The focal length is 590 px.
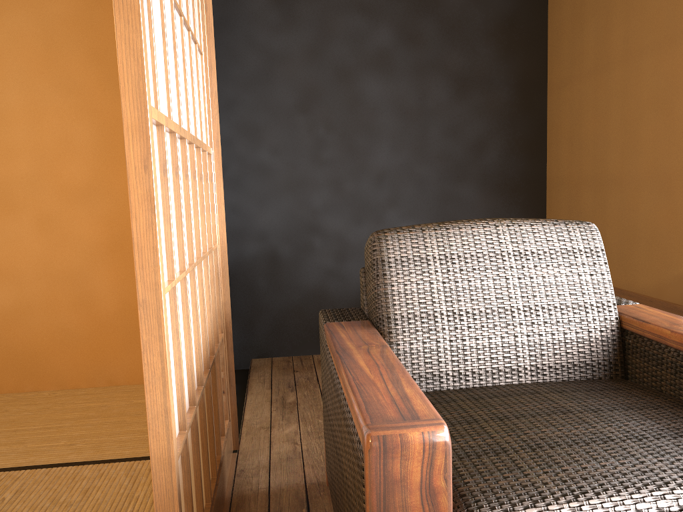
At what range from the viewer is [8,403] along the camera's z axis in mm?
2556

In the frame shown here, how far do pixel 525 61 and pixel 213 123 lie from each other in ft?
6.29

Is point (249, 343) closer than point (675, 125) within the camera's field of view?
No

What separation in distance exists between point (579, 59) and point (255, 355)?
2.16 metres

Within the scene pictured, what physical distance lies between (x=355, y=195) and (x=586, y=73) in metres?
1.23

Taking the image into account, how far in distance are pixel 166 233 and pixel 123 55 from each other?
323 mm

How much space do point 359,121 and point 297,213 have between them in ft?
1.86

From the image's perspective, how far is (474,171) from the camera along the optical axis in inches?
123

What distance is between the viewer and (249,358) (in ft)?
10.2

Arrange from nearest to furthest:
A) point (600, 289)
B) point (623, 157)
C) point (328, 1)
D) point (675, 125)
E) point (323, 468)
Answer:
1. point (600, 289)
2. point (323, 468)
3. point (675, 125)
4. point (623, 157)
5. point (328, 1)

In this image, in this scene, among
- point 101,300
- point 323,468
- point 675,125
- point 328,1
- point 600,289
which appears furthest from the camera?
point 328,1

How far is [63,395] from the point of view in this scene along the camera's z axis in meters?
2.64

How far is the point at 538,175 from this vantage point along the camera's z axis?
3.16 metres

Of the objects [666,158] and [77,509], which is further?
[666,158]

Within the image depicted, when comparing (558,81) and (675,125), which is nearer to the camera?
(675,125)

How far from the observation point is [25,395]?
2652 millimetres

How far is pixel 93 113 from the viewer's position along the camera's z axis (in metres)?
2.59

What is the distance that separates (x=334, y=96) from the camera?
2.99 metres

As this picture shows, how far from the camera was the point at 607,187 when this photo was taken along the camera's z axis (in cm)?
259

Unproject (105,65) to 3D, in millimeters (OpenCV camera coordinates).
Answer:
(-1028, -882, 2571)

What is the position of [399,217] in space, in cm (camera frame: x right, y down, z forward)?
(30, -27, 310)

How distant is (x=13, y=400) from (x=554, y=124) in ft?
9.51

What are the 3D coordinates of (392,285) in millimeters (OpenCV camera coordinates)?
(125, 44, 1448)
